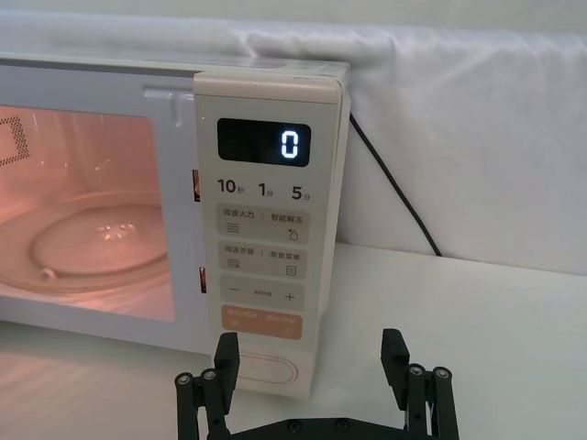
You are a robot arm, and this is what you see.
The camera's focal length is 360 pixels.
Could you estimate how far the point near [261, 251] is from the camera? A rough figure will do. 9 inches
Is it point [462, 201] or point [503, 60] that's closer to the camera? Point [503, 60]
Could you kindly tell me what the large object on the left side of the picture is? A microwave oven
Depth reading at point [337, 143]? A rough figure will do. 8 inches
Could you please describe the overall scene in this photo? A light-coloured kitchen appliance with an open, lit interior and a control panel stands on a white surface, with pale fabric hanging behind it. Two dark gripper fingers reach in from the bottom edge of the photo.
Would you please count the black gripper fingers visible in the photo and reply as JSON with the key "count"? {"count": 2}
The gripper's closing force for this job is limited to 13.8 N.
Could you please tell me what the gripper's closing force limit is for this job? The gripper's closing force is limited to 13.8 N.
